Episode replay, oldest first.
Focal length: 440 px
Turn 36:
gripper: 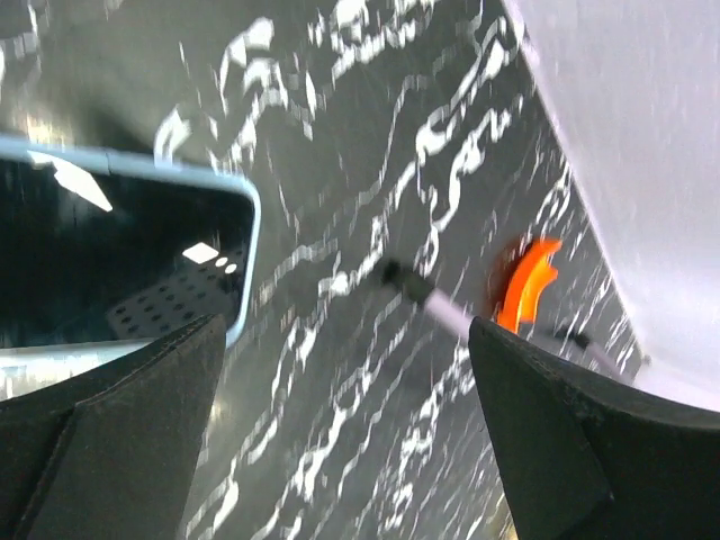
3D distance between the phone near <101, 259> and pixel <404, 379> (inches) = 8.8
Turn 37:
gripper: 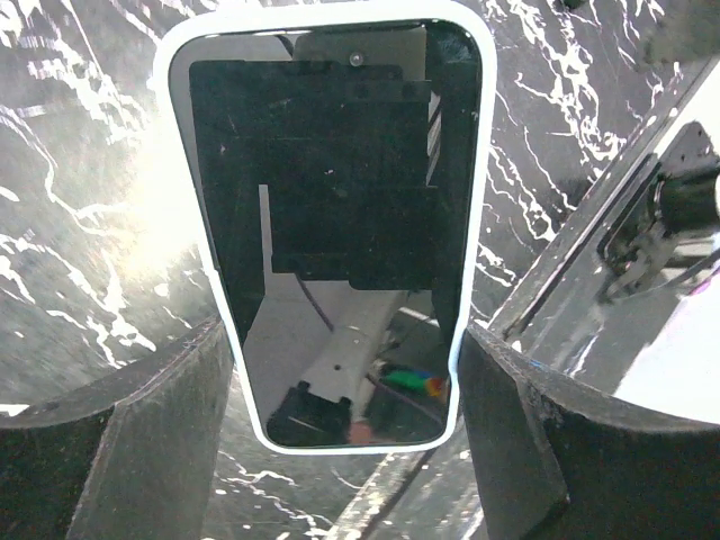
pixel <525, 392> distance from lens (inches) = 3.5
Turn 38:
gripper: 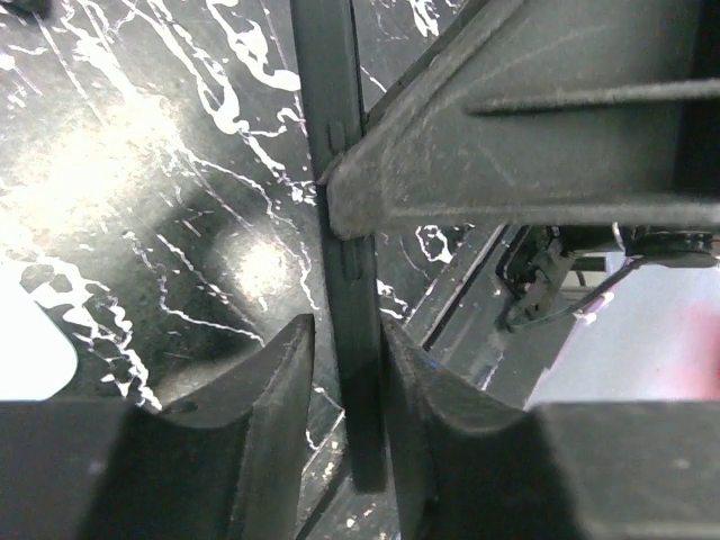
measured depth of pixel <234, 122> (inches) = 9.8
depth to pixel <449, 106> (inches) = 3.4
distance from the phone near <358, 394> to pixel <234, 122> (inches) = 7.4
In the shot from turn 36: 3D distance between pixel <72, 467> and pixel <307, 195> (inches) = 6.5
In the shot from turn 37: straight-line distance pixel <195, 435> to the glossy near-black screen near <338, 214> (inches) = 2.5
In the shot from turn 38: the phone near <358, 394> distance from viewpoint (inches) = 4.7
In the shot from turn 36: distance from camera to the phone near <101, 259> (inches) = 6.1
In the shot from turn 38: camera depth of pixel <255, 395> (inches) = 3.2
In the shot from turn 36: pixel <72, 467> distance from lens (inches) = 2.7
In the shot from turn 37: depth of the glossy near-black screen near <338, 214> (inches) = 4.5
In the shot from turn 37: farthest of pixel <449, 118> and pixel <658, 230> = pixel <658, 230>
